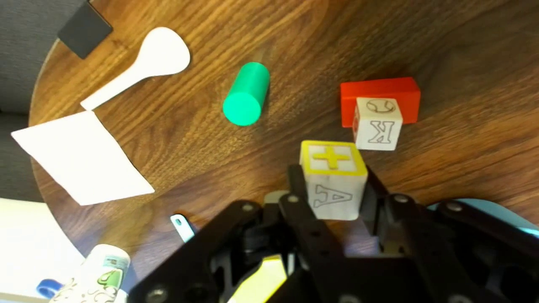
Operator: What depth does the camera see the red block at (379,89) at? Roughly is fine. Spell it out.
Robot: Ten inches
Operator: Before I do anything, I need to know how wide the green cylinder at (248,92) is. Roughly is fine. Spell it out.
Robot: One inch
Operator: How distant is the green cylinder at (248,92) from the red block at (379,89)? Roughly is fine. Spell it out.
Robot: Four inches
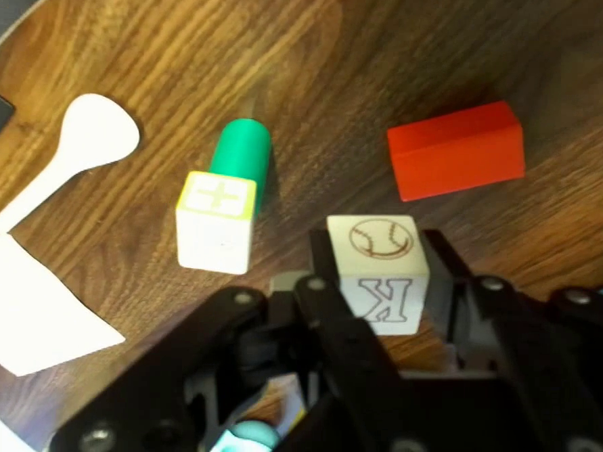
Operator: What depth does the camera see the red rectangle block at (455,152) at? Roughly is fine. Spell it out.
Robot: Nine inches
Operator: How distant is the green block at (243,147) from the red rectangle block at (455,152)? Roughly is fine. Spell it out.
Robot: Four inches
